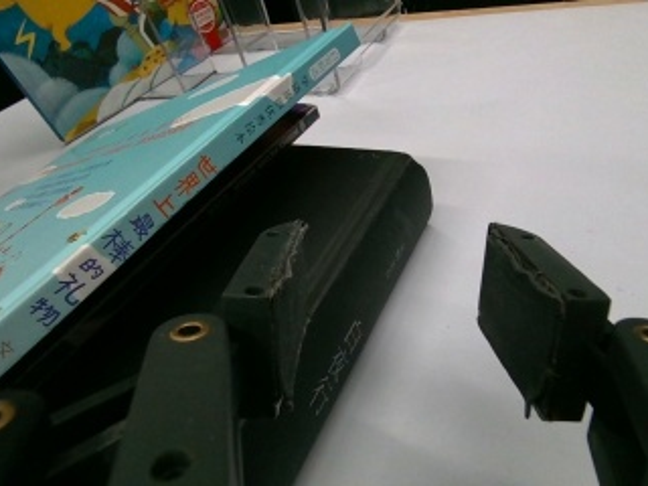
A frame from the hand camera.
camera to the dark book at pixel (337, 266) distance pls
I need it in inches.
5.8 in

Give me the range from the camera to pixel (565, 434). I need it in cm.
12.3 cm

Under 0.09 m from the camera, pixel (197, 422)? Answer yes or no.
yes

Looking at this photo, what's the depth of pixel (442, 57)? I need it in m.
0.337 m

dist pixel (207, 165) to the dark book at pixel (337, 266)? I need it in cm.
5.2 cm

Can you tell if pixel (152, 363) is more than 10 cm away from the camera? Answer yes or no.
no

